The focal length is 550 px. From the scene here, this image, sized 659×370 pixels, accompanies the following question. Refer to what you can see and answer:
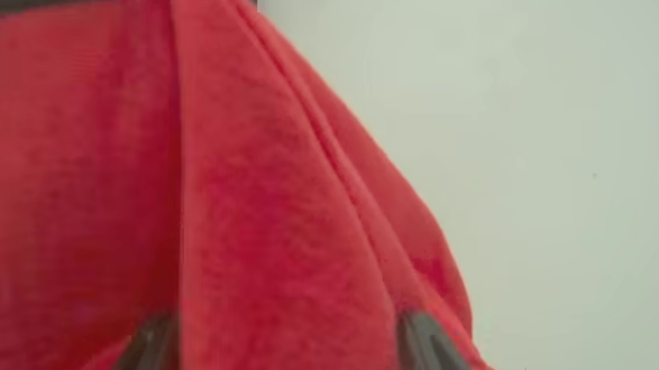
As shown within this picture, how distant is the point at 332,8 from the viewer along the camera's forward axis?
32.25 inches

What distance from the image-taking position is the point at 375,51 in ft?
2.526

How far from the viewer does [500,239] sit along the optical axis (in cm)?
65.4

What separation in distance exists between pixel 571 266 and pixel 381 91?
33.3 cm

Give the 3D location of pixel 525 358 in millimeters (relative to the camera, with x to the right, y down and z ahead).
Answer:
(237, 204, 640)

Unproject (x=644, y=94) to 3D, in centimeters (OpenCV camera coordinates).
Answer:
(28.1, -7.8, 52.7)

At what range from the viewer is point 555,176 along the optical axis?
0.598 metres

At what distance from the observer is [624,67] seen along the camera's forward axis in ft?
1.770

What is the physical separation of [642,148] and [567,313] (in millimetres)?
185

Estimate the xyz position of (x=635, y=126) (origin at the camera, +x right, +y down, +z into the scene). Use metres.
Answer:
(0.280, -0.052, 0.533)

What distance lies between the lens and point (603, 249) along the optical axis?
1.847 feet

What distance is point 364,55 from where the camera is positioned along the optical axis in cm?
78.7

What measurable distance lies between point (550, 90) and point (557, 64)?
0.95 inches

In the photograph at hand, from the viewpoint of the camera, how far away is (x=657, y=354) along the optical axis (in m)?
0.526

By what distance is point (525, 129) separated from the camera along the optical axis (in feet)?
2.029

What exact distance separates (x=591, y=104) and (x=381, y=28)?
0.293 metres
